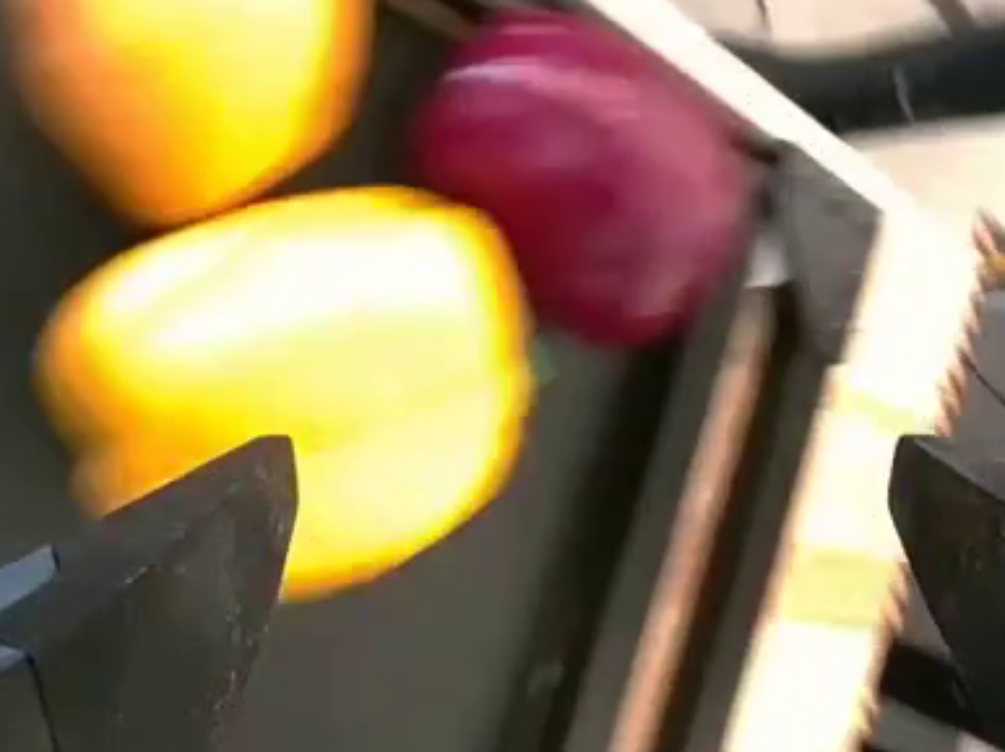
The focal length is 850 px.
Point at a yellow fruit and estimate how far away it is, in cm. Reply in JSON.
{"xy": [316, 321], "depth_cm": 15.6}
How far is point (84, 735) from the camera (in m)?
0.06
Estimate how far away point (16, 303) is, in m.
0.18
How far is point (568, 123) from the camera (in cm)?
19.0
